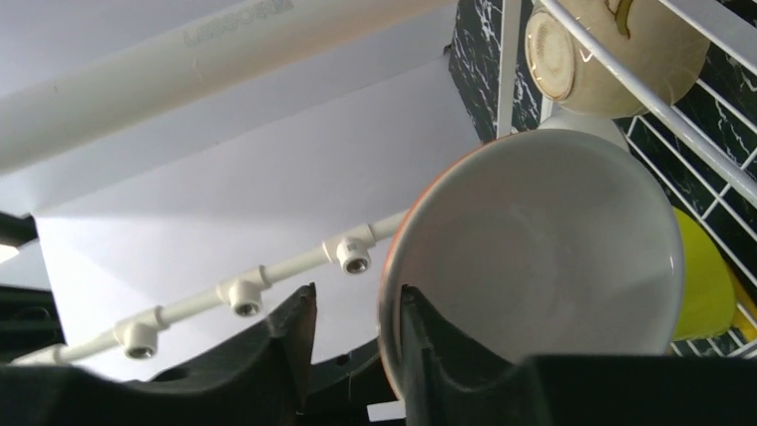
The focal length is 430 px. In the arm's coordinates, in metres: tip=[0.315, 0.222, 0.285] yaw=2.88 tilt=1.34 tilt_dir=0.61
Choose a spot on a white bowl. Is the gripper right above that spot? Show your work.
White bowl: pixel (538, 251)
Spot straight below the gripper: (713, 166)
Offset right in the image ≈ 0.015 m (measured parallel to the ground, though from here the point appears left of the landing spot)
Offset up in the image ≈ -0.027 m
Image right, in the arm's axes = (cos(yaw), sin(yaw)) = (cos(2.88), sin(2.88)) = (-0.966, 0.259)
Image up, in the arm's axes = (-sin(yaw), cos(yaw)) = (-0.259, -0.966)
Move = offset right * image right + offset up * image up = 0.015 * (-0.966, 0.259) + (-0.027) * (-0.259, -0.966) = (-0.007, 0.030) m
Goal = tip + move = (0.315, 0.222) + (-0.007, 0.030) = (0.308, 0.252) m
Distance to move = sqrt((-0.007)^2 + 0.030^2) = 0.031 m
Lined up (within 0.02 m)? 0.031 >= 0.02, so no
